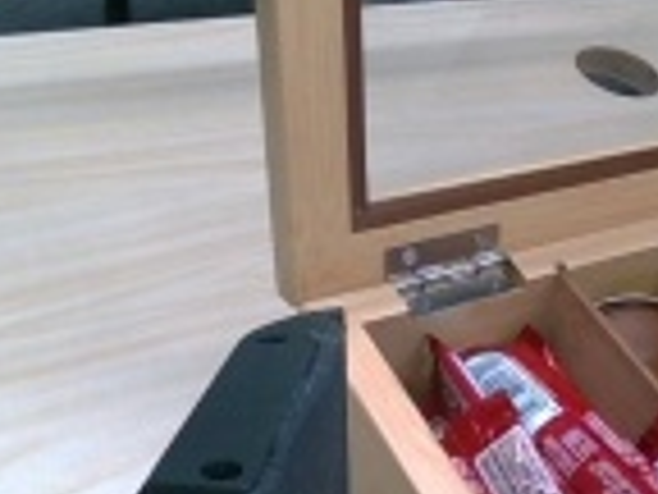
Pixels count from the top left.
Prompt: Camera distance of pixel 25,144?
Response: Roughly 41.8 centimetres

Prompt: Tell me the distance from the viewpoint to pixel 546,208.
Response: Roughly 29.4 centimetres

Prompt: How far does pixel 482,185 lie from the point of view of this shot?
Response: Roughly 28.6 centimetres

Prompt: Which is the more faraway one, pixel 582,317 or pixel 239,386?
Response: Pixel 582,317

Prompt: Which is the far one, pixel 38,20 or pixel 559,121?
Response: Pixel 38,20

